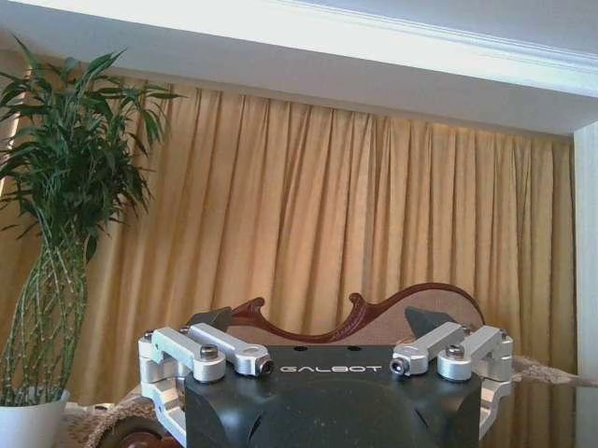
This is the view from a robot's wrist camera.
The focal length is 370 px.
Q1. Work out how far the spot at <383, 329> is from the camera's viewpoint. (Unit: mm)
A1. 2080 millimetres

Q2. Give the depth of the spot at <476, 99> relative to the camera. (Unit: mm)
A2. 2336 millimetres

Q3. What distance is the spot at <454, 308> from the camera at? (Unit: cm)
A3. 206.6 centimetres

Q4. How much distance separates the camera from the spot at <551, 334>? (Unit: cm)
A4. 282.8 centimetres

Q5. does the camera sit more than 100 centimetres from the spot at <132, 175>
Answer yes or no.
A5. Yes

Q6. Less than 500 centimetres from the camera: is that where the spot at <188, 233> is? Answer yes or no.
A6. Yes

